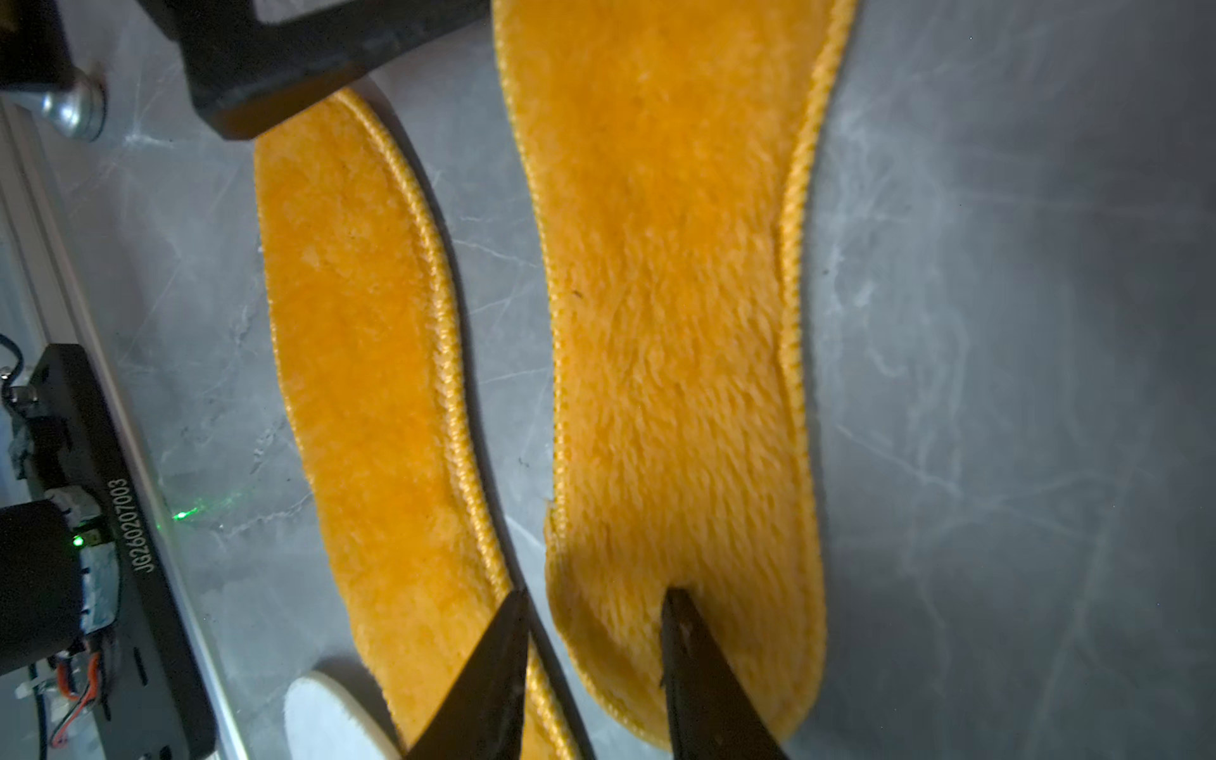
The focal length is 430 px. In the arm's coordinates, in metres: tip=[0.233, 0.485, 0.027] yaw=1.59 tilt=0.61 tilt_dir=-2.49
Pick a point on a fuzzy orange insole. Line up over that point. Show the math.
Fuzzy orange insole: pixel (665, 101)
Going straight down, the gripper lands at: (603, 608)
Gap right in the image ≈ 0.015 m
Gap up in the image ≈ 0.105 m
Image right, in the arm's axes = (cos(yaw), sin(yaw)) = (cos(1.59), sin(1.59)) = (-0.019, 1.000)
Image up, in the arm's axes = (-sin(yaw), cos(yaw)) = (-1.000, -0.019)
Move = gap right · image right + gap up · image up = 0.015 · (-0.019, 1.000) + 0.105 · (-1.000, -0.019) = (-0.105, 0.013) m
Target = tip + move = (0.233, 0.485) + (-0.105, 0.013) = (0.128, 0.498) m
Distance to move = √((-0.105)² + 0.013²) = 0.106 m
Already lined up (within 0.02 m)? 0.106 ≥ 0.02, so no
